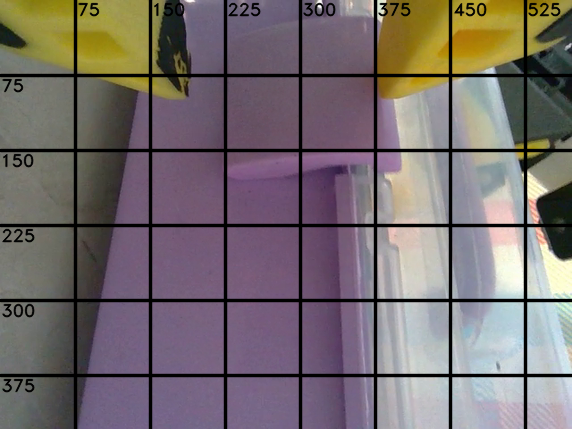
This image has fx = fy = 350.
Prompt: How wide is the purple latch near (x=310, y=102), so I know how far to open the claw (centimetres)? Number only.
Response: 4.0

